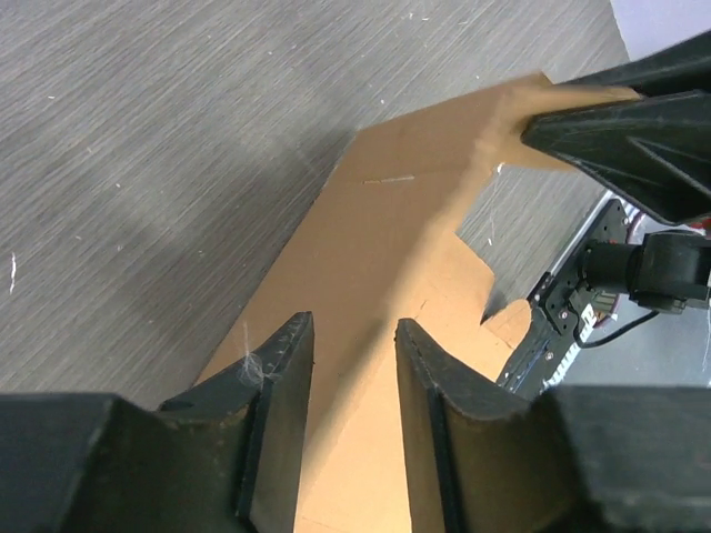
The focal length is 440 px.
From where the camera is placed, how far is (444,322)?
45.8 centimetres

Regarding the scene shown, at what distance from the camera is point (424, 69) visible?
413 mm

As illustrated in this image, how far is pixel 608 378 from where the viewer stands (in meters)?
0.641

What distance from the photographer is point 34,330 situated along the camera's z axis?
278mm

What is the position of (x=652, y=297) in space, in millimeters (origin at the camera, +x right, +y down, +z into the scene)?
(325, 31, 472)

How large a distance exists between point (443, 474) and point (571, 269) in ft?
1.805

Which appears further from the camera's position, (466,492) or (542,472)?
(466,492)

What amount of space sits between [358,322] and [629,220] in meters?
0.582

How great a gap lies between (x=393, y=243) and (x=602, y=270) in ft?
1.476

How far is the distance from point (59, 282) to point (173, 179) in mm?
101

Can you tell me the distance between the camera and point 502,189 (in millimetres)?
484

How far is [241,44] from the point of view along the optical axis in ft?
1.067

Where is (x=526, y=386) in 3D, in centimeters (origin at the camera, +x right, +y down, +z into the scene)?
(21.0, 14.6, 53.5)

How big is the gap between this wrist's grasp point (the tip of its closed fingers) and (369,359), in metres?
0.022

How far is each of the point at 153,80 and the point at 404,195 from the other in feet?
0.685

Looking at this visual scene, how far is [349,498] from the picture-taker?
1.380ft

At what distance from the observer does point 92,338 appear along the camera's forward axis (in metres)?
0.296

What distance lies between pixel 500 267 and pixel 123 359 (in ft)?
1.265

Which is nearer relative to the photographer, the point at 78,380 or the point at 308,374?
the point at 308,374

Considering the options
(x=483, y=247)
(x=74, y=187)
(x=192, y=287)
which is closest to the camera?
(x=74, y=187)

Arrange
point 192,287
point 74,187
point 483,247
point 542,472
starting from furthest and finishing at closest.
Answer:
point 483,247
point 192,287
point 74,187
point 542,472

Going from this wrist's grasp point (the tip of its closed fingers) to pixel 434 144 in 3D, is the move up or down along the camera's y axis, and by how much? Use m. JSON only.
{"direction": "up", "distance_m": 0.077}

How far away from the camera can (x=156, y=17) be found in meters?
0.294

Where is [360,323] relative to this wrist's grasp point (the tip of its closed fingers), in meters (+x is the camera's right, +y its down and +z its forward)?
(0.004, 0.004, 0.020)

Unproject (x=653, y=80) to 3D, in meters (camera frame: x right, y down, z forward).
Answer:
(0.106, -0.067, 0.154)

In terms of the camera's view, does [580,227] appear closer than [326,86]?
No

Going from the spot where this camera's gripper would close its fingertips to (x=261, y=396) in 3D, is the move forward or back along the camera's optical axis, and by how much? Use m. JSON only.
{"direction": "back", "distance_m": 0.070}
